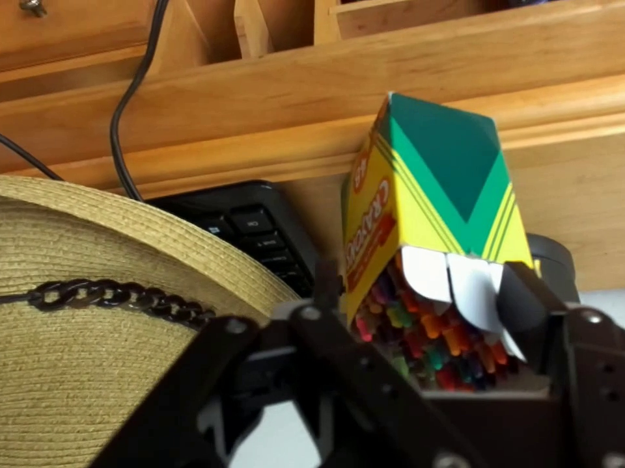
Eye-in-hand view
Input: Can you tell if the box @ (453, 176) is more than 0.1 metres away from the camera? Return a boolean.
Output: true
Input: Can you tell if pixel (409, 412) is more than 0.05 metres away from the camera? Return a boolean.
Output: true
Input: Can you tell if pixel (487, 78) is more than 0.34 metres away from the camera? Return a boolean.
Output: false
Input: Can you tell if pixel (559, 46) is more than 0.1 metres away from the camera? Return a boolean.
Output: true
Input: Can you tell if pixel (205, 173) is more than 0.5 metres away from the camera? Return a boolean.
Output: false
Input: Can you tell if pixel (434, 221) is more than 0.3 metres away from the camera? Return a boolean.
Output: false
